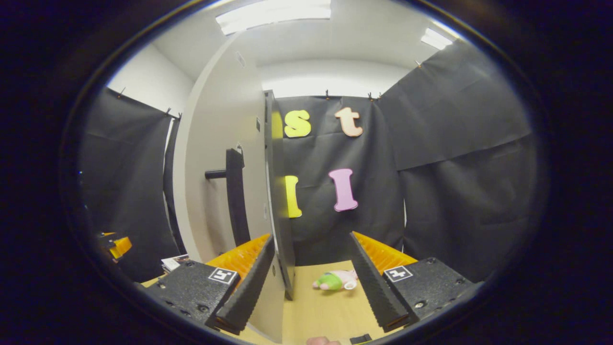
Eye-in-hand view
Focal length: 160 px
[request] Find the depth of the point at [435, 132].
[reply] Estimated at 583 millimetres.
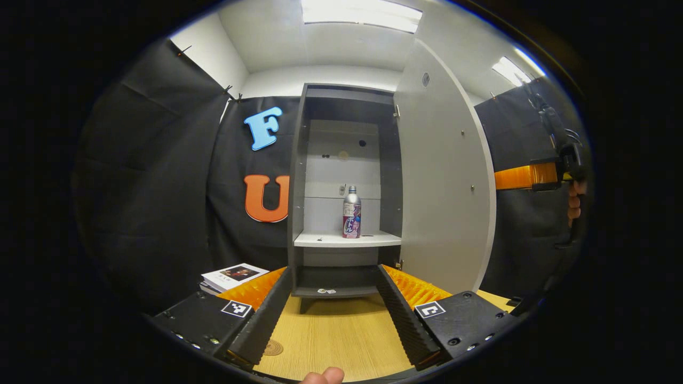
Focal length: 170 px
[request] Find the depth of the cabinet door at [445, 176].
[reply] Estimated at 315 millimetres.
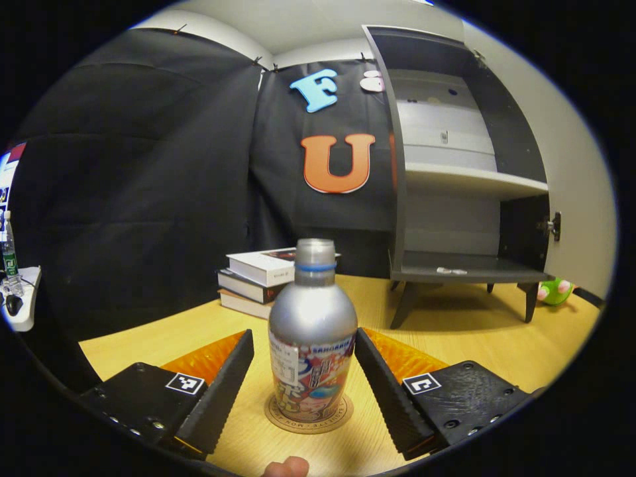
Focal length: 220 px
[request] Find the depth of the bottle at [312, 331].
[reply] Estimated at 110 millimetres.
